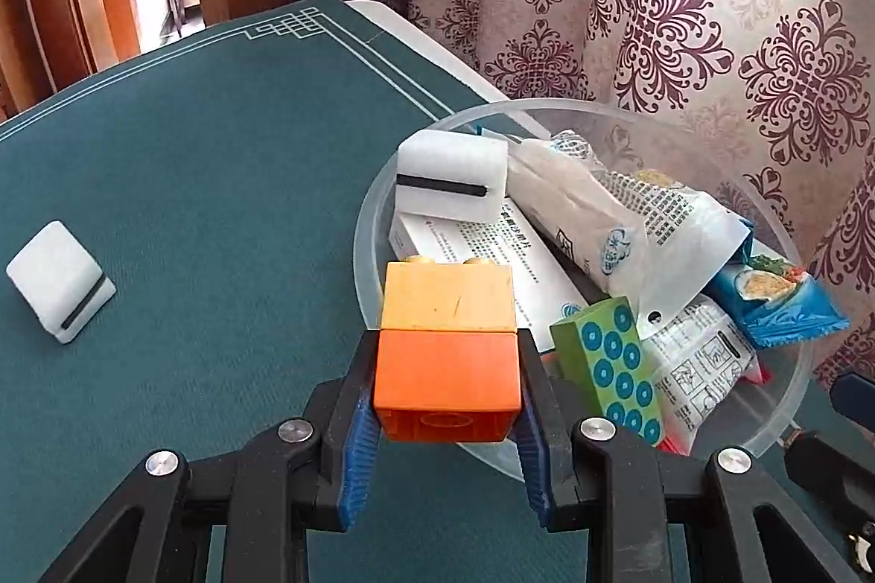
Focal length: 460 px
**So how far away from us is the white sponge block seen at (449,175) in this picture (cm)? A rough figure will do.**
About 18 centimetres from the camera.

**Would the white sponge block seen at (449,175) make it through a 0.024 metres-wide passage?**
no

